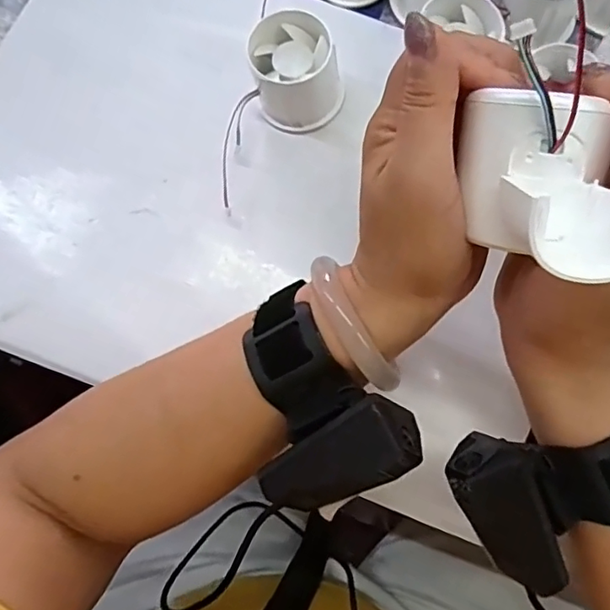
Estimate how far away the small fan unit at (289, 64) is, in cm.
34.4
